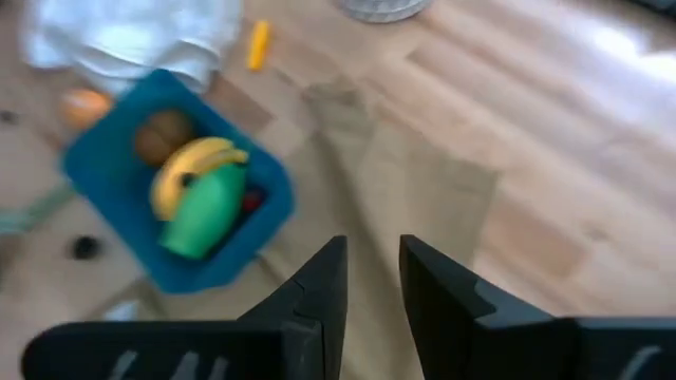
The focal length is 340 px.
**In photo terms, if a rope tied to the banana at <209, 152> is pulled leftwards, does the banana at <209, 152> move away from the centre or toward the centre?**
Away from the centre.

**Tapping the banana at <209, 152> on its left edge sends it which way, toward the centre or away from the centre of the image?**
Toward the centre.

